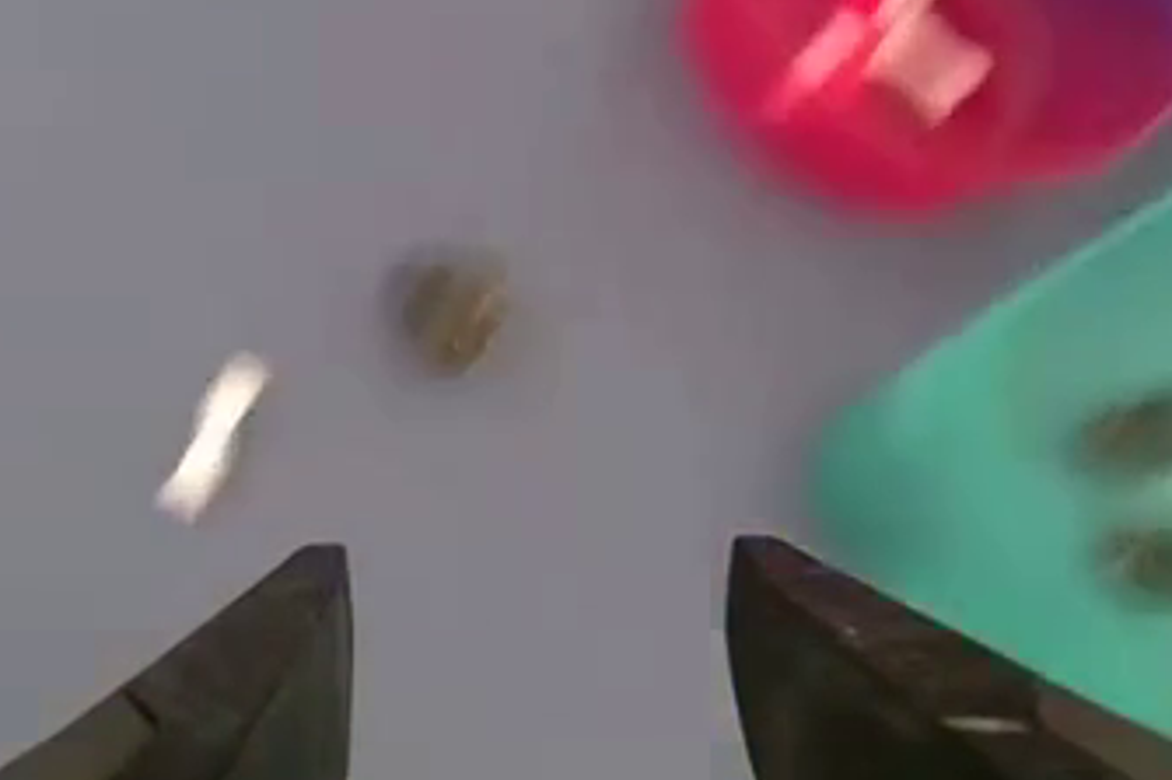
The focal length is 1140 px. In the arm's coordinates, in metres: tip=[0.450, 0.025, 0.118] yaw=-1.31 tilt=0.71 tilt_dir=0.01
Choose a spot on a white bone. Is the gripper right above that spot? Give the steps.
White bone: pixel (215, 438)
Spot straight below the gripper: (356, 700)
Offset right in the image: about -0.030 m
Offset up in the image: about 0.048 m
Image right, in the arm's axes = (cos(yaw), sin(yaw)) = (cos(-1.31), sin(-1.31)) = (0.258, -0.966)
Image up, in the arm's axes = (-sin(yaw), cos(yaw)) = (0.966, 0.258)
Move = offset right * image right + offset up * image up = -0.030 * (0.258, -0.966) + 0.048 * (0.966, 0.258) = (0.039, 0.041) m
Target = tip + move = (0.450, 0.025) + (0.039, 0.041) = (0.489, 0.066) m
Length of the move = sqrt(0.039^2 + 0.041^2) = 0.057 m
Lined up (within 0.02 m)? 0.057 >= 0.02, so no
